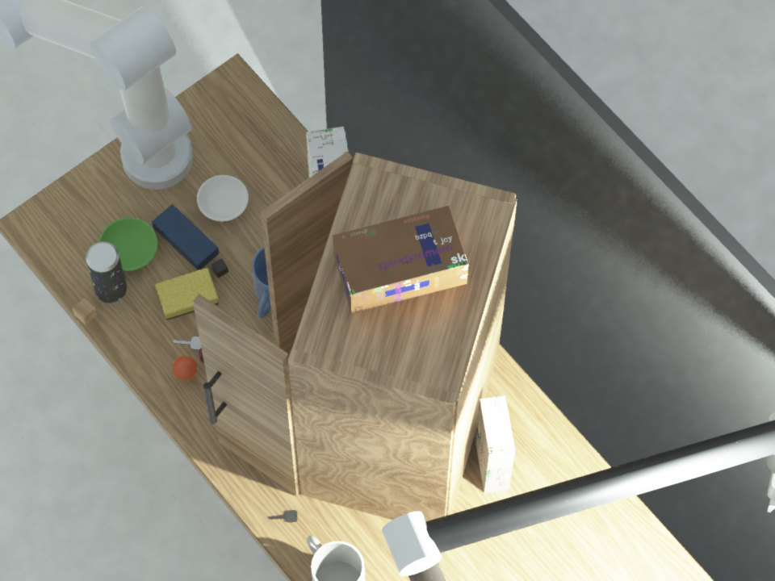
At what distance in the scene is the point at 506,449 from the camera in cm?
354.2

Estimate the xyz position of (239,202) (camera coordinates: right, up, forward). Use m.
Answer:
(-0.248, 0.147, 3.908)

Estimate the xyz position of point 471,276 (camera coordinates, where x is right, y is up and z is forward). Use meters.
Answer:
(0.117, 0.020, 3.229)

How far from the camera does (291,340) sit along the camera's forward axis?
12.177ft

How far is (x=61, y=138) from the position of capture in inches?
192.34

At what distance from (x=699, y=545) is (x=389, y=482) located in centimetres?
93.3

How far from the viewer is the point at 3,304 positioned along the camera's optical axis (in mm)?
4734

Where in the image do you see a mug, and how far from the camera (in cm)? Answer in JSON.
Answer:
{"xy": [335, 562], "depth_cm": 366.1}

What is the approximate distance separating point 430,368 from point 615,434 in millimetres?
1150

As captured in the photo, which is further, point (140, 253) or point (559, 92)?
point (140, 253)

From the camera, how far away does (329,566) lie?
365.8 cm

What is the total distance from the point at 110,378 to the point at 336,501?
3.617 feet

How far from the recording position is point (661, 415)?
398.5 centimetres

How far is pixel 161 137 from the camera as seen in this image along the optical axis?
3799mm

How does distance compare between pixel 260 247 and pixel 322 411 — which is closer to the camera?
pixel 322 411

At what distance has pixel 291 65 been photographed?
4.956 m

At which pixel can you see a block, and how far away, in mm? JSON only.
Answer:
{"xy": [85, 311], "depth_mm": 3806}

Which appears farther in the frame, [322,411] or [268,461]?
[268,461]

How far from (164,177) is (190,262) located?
154 mm
